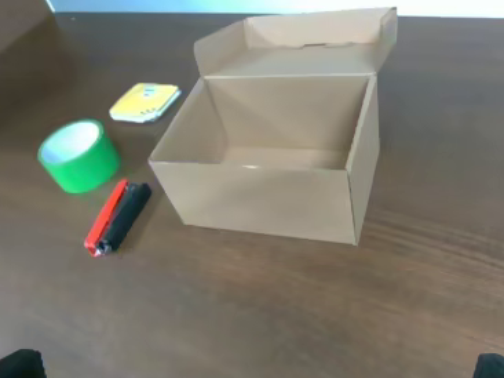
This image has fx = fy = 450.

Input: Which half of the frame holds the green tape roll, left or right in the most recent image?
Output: left
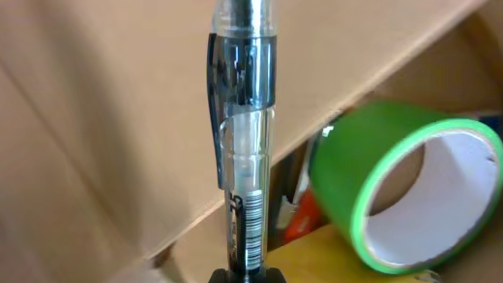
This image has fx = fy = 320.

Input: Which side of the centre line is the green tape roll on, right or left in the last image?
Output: right
